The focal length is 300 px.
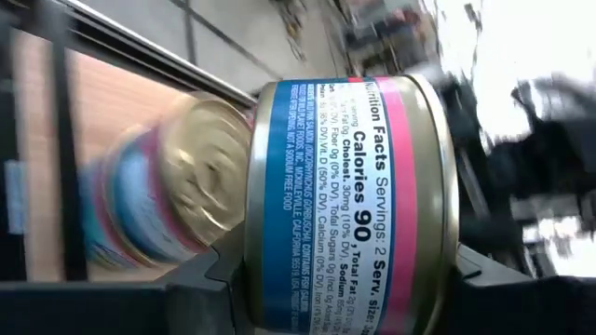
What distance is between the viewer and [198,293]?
0.149 feet

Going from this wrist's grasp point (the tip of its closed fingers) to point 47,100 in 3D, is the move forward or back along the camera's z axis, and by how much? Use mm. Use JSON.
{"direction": "forward", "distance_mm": 59}

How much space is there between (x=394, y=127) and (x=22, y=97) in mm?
195

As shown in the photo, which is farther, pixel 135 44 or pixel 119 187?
pixel 135 44

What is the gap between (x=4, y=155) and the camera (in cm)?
14.8

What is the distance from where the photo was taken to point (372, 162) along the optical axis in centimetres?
6.8

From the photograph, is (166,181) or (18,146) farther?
(18,146)

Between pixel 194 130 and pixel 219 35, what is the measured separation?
8.265 feet

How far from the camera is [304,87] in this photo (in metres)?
0.081

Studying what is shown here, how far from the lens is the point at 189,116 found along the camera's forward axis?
0.139m

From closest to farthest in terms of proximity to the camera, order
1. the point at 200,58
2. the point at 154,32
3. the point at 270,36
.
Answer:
the point at 154,32
the point at 200,58
the point at 270,36

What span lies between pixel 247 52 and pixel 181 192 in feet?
9.144

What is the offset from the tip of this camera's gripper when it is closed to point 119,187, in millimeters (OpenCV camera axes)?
(-90, -11, 24)

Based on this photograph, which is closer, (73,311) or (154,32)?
(73,311)

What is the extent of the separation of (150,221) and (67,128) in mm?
96

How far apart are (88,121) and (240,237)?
167 millimetres

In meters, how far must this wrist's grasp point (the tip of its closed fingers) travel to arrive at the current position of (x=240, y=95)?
0.525

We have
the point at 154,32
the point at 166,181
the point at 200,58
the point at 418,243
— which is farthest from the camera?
the point at 200,58

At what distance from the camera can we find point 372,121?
0.239ft

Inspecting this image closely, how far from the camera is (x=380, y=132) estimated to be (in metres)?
0.071

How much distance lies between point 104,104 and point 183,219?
0.128 metres

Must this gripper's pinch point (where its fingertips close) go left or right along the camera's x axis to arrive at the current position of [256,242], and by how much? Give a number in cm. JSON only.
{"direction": "left", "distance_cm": 2.0}

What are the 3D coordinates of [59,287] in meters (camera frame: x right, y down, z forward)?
(-0.027, 0.013, 0.034)

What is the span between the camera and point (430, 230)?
0.209 ft

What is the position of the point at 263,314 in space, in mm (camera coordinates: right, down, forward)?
(-9, 34, 71)

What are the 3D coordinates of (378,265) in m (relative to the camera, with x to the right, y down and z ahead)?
(0.017, 0.021, 0.065)

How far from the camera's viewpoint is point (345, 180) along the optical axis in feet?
0.219
